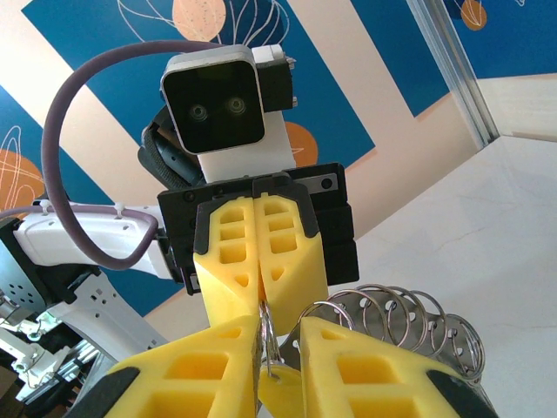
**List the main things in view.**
Yellow gripper fingers, a robot arm with a camera, metal rings, a purple cable, a white surface, a patterned wall

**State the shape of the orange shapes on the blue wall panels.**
They are round, like circles.

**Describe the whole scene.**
Yellow gripper fingers at the bottom of the photo meet the yellow fingers of another robot arm, which carries a camera and a purple cable. A cluster of metal rings hangs by the fingertips above a white surface. Behind them is a blue and cream wall with orange circles and thin curved lines.

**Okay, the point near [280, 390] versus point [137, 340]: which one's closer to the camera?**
point near [280, 390]

